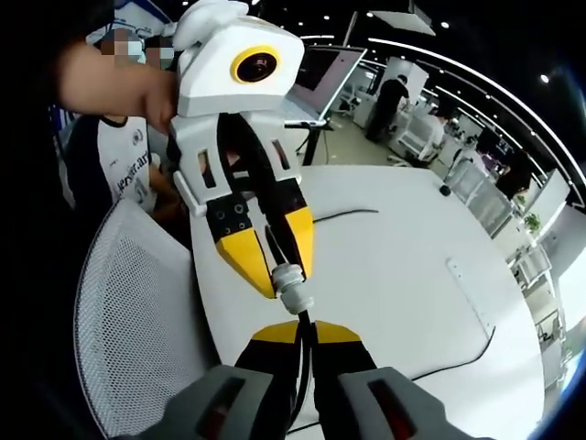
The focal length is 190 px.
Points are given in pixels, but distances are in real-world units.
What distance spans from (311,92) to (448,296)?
0.661 m

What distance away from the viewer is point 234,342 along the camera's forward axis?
0.227 m

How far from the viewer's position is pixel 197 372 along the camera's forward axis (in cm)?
17.9

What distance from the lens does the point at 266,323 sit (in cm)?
25.8

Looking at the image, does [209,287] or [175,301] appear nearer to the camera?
[175,301]

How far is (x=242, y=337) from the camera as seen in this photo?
234 mm

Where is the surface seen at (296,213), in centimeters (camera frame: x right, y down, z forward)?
(-0.3, -1.0, 12.9)

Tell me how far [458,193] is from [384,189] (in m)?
0.753

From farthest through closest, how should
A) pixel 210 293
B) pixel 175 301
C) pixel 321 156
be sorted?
1. pixel 321 156
2. pixel 210 293
3. pixel 175 301

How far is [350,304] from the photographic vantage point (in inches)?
12.06

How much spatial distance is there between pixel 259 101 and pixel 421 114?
2.984 metres

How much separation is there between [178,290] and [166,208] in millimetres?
464

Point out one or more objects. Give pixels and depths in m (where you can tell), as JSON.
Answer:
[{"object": "gland", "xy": [291, 283], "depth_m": 0.116}, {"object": "black cable", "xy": [307, 342]}]

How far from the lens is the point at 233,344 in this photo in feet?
0.737

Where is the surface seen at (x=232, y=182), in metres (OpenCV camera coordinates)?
(-0.041, -0.027, 0.109)

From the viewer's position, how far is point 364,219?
0.462 m

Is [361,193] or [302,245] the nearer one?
[302,245]

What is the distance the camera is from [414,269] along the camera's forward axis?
1.276ft
